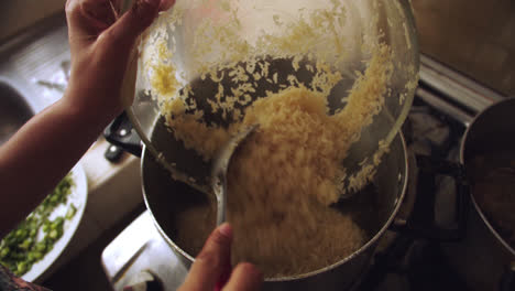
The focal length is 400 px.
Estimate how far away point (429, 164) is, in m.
0.399
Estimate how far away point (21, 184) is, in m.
0.352
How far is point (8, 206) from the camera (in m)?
0.348
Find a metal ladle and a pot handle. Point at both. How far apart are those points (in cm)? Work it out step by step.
Metal ladle: at (222, 171), depth ≈ 40.1 cm
Pot handle: at (428, 201), depth ≈ 39.1 cm
Offset across the image ≈ 20.5 cm
Depth offset = 40.1 - 39.1 = 1.0 cm
Total distance = √(offset across the image² + depth offset²) = √(20.5² + 1.0²) = 20.5 cm
